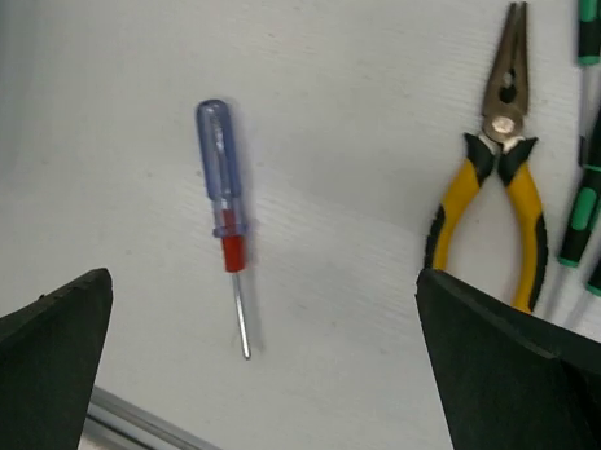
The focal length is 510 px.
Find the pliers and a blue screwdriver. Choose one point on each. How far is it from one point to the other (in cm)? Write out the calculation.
Pliers: pixel (504, 109), depth ~ 24.9 cm
Blue screwdriver: pixel (214, 122), depth ~ 29.7 cm
Difference in the image plane ~ 14.7 cm
Depth difference = 29.7 - 24.9 = 4.8 cm
Total distance = sqrt(difference in the image plane**2 + depth difference**2) = sqrt(14.7**2 + 4.8**2) = 15.5 cm
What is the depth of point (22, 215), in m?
0.369
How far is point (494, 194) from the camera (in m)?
0.265
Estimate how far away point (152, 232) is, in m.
0.335
